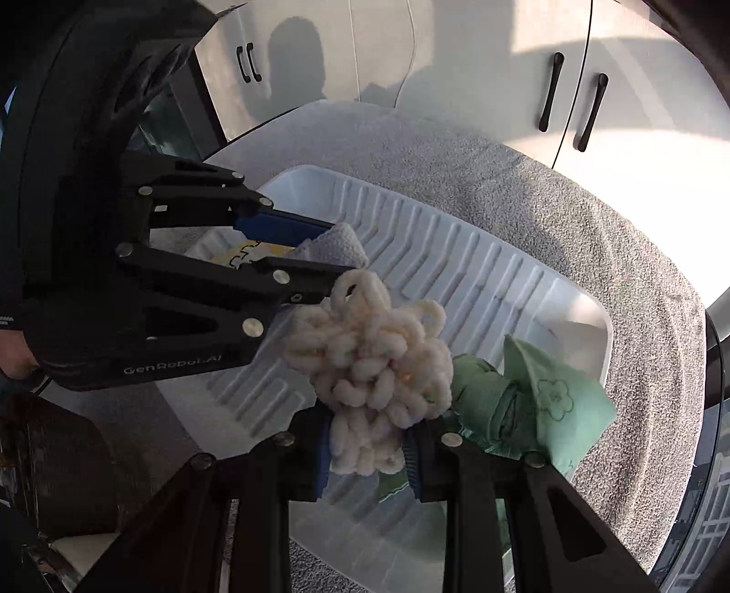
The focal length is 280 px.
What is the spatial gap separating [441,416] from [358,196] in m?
0.167

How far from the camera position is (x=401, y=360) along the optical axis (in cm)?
8.5

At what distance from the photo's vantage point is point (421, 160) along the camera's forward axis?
25.3cm

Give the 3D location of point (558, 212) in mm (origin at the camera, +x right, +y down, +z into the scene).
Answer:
(186, -100, 209)

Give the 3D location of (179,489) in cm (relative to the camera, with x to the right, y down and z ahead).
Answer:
(-4.8, 4.4, 4.9)

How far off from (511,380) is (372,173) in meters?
0.232

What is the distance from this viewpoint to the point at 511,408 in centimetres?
7.8

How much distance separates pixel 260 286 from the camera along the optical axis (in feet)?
0.307

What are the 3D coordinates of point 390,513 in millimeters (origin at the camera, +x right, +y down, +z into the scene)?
(12, 99, 115)

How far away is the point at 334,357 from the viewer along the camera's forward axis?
88 millimetres

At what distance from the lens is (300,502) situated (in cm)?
12.0

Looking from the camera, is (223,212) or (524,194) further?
(524,194)

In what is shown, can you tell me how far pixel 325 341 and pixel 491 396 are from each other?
6.0cm

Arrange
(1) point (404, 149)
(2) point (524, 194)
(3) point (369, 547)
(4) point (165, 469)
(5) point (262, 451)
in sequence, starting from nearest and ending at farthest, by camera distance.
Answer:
(5) point (262, 451) → (3) point (369, 547) → (4) point (165, 469) → (2) point (524, 194) → (1) point (404, 149)

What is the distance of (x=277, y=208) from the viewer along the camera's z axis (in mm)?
212

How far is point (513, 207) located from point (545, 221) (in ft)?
0.109

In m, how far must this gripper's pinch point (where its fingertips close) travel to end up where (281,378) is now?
0.056

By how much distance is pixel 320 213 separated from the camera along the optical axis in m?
0.218

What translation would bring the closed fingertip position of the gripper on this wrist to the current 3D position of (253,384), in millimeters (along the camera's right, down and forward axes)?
(-68, 4, 24)

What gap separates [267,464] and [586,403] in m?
0.095

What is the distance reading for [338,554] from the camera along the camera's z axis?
4.16 inches

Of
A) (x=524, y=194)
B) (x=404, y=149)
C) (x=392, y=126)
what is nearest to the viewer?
(x=524, y=194)

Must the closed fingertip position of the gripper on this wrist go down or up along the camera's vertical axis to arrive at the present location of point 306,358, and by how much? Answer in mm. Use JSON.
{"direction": "up", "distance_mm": 22}

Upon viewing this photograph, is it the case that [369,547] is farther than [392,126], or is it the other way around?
[392,126]

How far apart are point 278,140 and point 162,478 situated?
0.387 meters

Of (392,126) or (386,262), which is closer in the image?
(386,262)

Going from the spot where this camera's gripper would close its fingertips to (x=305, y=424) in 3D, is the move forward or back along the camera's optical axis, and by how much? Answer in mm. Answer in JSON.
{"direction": "back", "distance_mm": 45}
